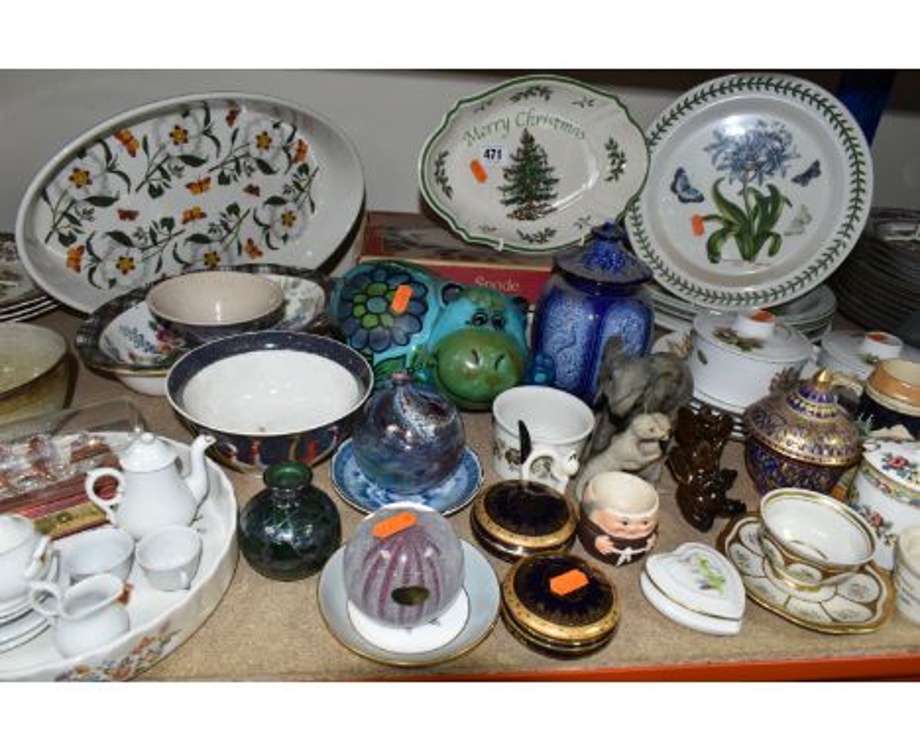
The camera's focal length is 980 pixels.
**Question:** The green rimmed plate near (751, 191): how wide? [inches]
**Answer:** Around 11 in.

**Question:** the portmeirion oval dish near (189, 195) vs the white bowl with blue rim near (270, 396), which is bigger irl
**Answer:** The portmeirion oval dish.

**Question:** Check whether the width of the blue ginger jar near (592, 309) is under 10 in. (yes/no)
**Answer:** Yes.

**Question:** What is the real-world size of the blue and white bowl near (162, 345) at its longest? [inches]
**Answer:** Around 10 in.

**Question:** Please report the distance between the lens and the white bowl with blue rim near (270, 396). [inches]
**Answer:** Around 38 in.

**Question:** Figure out the length of the blue ginger jar near (592, 309). [inches]
**Answer:** Around 7 in.

